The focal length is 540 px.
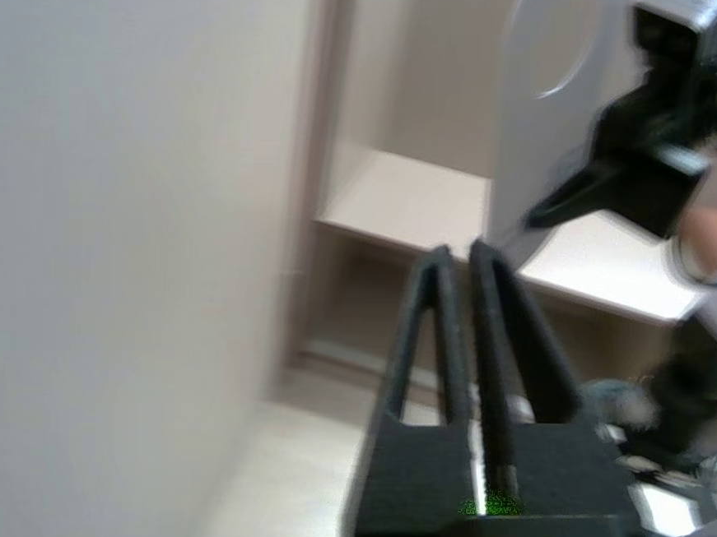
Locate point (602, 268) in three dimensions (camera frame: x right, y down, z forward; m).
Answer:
(0.525, 0.000, 1.101)

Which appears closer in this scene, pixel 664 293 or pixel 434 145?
pixel 664 293

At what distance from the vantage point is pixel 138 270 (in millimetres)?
525

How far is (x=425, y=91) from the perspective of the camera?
1.386 m

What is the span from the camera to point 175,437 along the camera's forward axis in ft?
2.330

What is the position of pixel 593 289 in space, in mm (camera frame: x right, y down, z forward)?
(473, 43, 1026)

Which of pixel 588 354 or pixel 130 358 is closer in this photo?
pixel 130 358

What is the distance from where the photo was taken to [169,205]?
0.549m

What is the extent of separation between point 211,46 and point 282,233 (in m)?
0.443

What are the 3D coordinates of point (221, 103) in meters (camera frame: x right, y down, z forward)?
(-0.147, -0.180, 0.606)

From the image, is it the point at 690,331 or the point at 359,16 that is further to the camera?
the point at 359,16

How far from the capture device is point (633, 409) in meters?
0.531

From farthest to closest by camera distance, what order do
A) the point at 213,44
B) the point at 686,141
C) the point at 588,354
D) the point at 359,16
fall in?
the point at 588,354
the point at 359,16
the point at 213,44
the point at 686,141

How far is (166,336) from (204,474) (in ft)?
1.176

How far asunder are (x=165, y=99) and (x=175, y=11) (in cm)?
7.4

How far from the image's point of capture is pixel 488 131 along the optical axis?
1.369 meters

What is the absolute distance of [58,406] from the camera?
45.7 centimetres

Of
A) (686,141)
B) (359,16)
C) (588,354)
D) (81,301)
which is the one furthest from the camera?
(588,354)

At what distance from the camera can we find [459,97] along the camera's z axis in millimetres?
1363

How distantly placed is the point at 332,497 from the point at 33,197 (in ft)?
2.702

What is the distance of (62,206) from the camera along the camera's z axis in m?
0.404

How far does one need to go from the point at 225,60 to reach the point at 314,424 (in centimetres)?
79.6

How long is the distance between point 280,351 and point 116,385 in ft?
2.058
